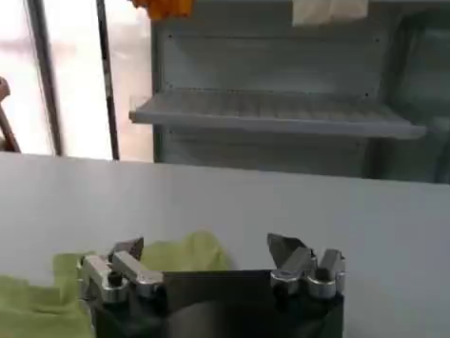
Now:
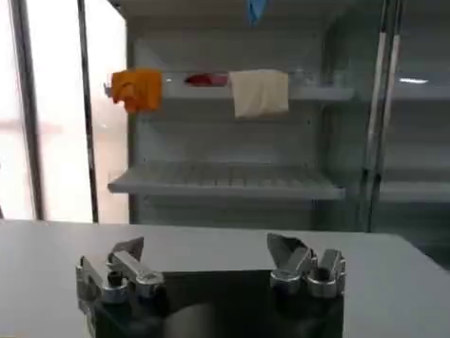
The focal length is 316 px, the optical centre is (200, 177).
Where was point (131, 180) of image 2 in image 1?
[156, 109]
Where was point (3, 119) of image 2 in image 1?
[11, 38]
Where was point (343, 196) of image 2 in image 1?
[422, 134]
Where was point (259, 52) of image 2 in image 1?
out of view
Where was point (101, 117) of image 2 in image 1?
[120, 34]
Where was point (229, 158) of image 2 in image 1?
[272, 86]
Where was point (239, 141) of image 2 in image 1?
[285, 64]
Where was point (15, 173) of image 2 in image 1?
[28, 100]
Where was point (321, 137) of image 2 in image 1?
[390, 60]
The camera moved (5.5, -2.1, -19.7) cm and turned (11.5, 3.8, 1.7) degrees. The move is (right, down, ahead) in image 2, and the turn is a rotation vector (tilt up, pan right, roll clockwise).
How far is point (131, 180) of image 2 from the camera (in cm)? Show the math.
Match in image 1: (156, 109)
Lens distortion: small
With the camera's turn undone = (156, 109) rotated by (-11.5, -3.8, -1.7) degrees = (135, 175)
Parallax in y = 175 - 180 = -5 px, too small to triangulate
Depth ≈ 129.4 cm
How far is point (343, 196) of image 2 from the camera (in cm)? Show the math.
Match in image 1: (422, 134)
Lens distortion: small
With the camera's turn undone = (422, 134) rotated by (-11.5, -3.8, -1.7) degrees = (390, 192)
Parallax in x = 390 - 343 = 47 px
Pixels from centre = 390 - 200 = 190 px
Depth = (focal length * move right - pixels from centre * move ahead) / parallax = (316 * 5.5 - 190 * (-19.7)) / 47 = (1738 - (-3743)) / 47 = 5481 / 47 = 116.6 cm
